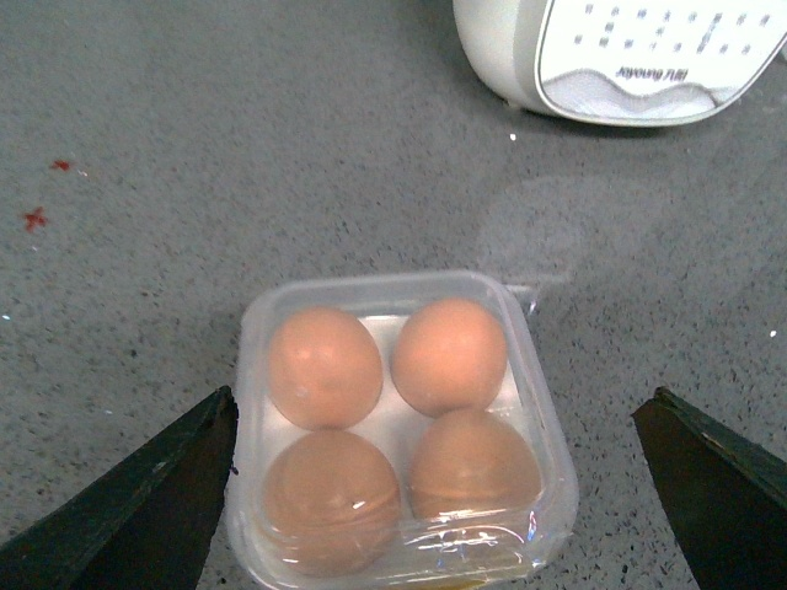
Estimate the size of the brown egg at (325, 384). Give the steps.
Real size ≈ 3.8 cm
Opposite edges: (325, 307), (325, 427)
Size in the image = 427 - 307 = 120 px
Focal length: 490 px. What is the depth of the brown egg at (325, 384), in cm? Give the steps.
Distance from the camera = focal length × real size / size in the image = 490 × 3.8 / 120 = 15.5 cm
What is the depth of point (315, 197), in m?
0.29
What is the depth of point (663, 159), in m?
0.34
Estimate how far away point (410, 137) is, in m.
0.34
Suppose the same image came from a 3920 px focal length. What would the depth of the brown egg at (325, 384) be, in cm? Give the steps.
Distance from the camera = focal length × real size / size in the image = 3920 × 3.8 / 120 = 124.1 cm
